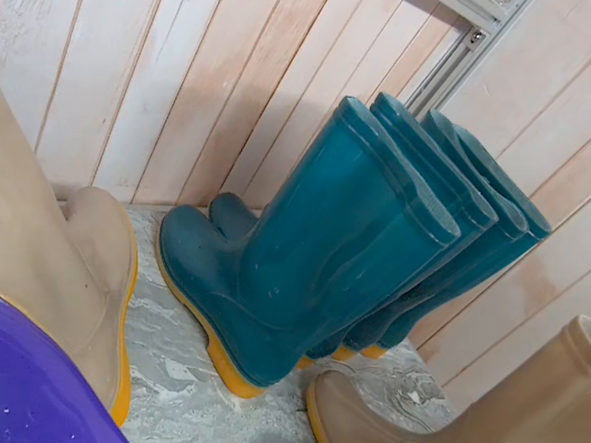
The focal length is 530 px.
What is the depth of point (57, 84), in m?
0.52
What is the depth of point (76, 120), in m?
0.56
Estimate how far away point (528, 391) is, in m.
0.42
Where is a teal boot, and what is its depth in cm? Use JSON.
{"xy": [351, 231], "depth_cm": 45.8}
